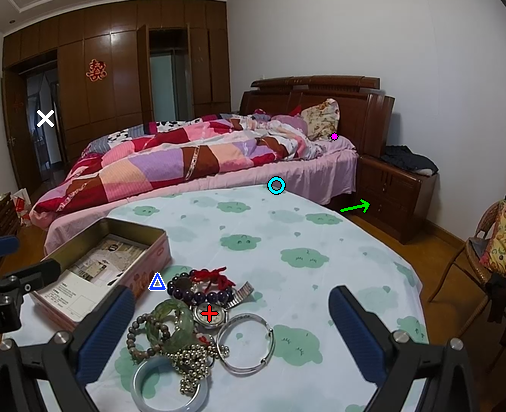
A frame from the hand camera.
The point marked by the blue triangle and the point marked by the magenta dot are 1.69 metres apart.
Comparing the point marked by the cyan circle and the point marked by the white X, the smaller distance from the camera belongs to the point marked by the cyan circle.
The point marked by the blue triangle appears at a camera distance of 0.29 metres.
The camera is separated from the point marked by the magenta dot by 1.66 metres.
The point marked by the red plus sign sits 0.23 metres from the camera.
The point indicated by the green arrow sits 1.52 metres from the camera.
